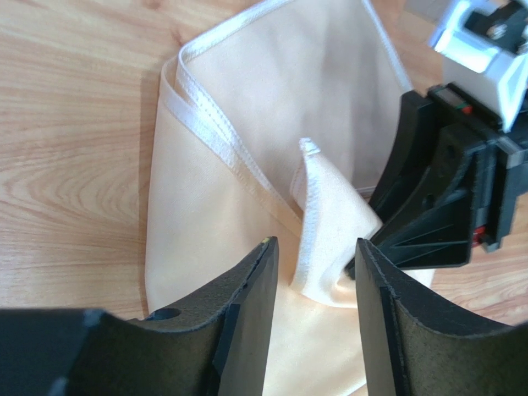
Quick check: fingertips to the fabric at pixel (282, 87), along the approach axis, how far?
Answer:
The fabric at pixel (282, 87): 13.0 centimeters.
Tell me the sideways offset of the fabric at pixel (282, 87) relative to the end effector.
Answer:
Should be 2.4 centimeters left.
